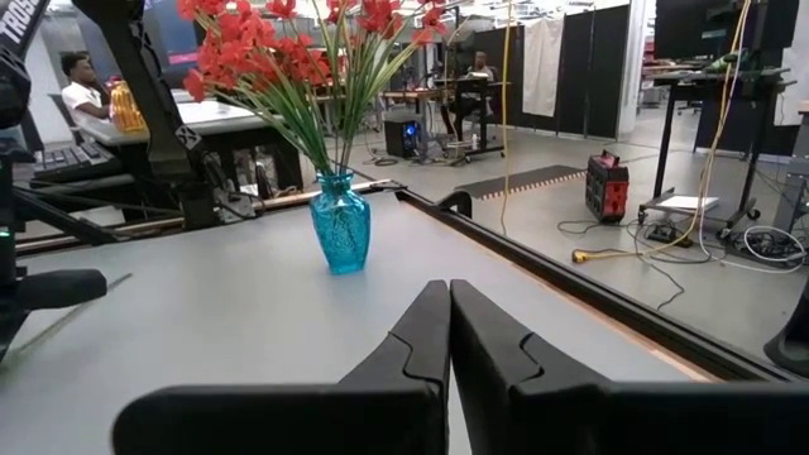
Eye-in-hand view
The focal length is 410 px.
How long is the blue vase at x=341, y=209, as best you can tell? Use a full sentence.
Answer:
At its longest, the blue vase at x=341, y=209 measures roughly 129mm.
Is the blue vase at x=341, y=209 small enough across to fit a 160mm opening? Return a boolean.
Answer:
True
